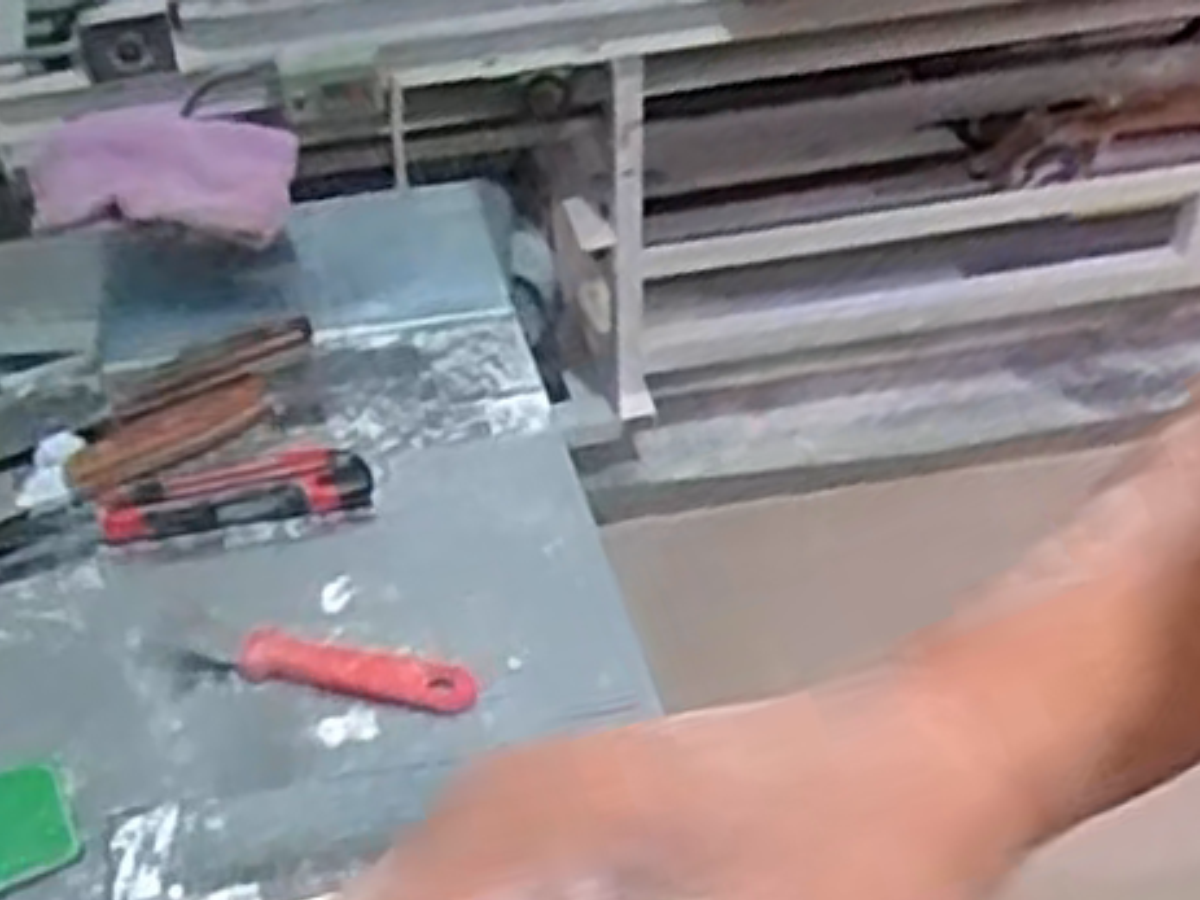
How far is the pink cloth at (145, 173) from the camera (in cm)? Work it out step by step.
Edge pixels: (30, 163), (293, 180)
Real span ≈ 15.2 cm
Span in pixels = √((293 − 30)² + (180 − 163)²) = 264 px
Focal length ≈ 1640 px
Distance = focal length × real span ÷ span in pixels = 1640 × 15.2 ÷ 264 = 94.4 cm
